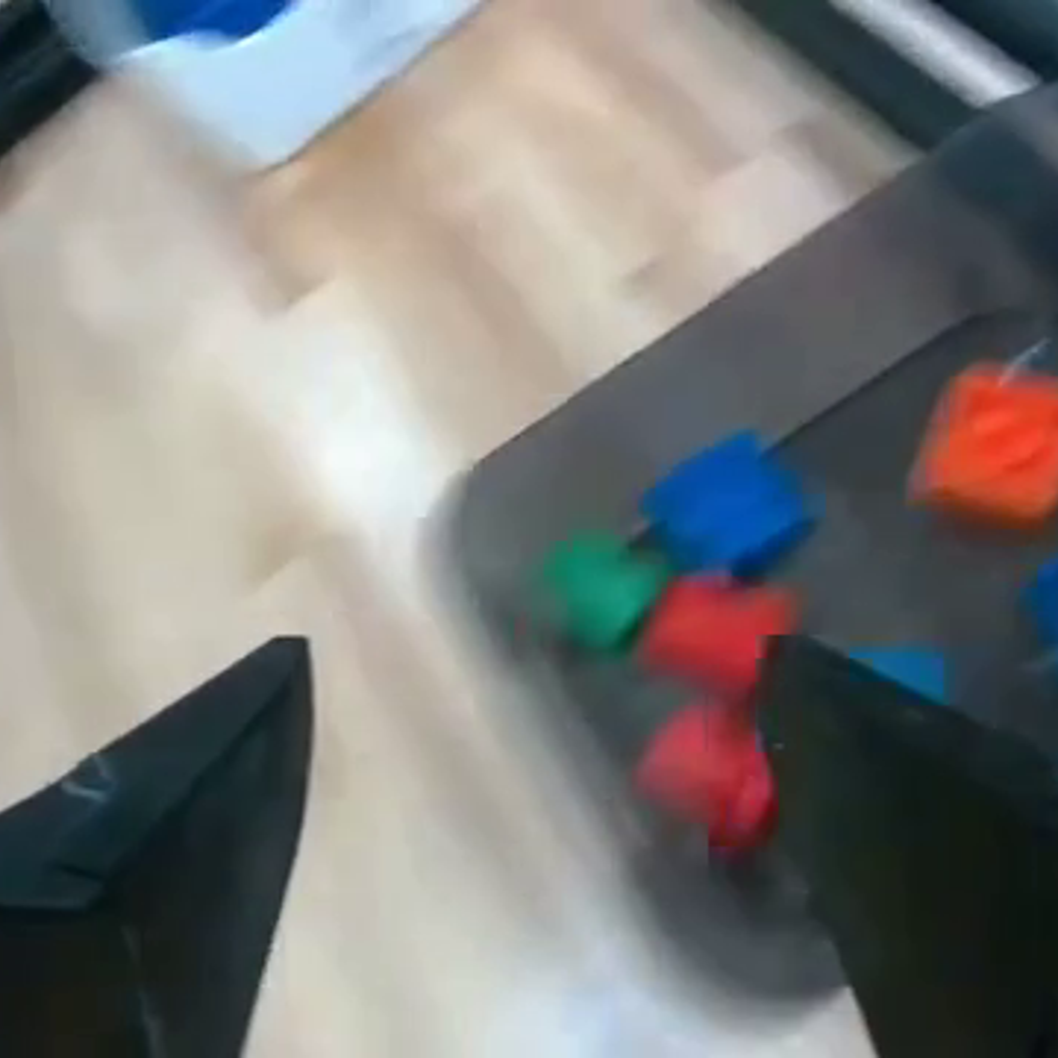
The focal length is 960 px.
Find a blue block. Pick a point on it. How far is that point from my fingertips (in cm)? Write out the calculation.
Where the fingertips would meet: at (563, 688), depth ≈ 10.9 cm
Blue block: at (730, 512), depth ≈ 27.1 cm
Forward = object depth − fingertip depth = 27.1 − 10.9 = 16.2 cm
Right of the fingertips ≈ 6.3 cm
Down from the fingertips ≈ -2.2 cm
Total distance = √(forward² + right² + down²) = √(16.2² + 6.3² + (-2.2)²) = 17.5 cm
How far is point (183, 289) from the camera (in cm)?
41.1
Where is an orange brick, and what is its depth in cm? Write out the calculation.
Location: (1018, 421)
Edges: (990, 518), (1026, 373)
Apparent span = √((1026 − 990)² + (518 − 373)²) = 149 px
True span ≈ 4.0 cm
Depth = focal length × true span ÷ apparent span = 960 × 4.0 ÷ 149 = 25.8 cm
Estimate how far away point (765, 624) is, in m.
0.247
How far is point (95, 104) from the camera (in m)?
0.476
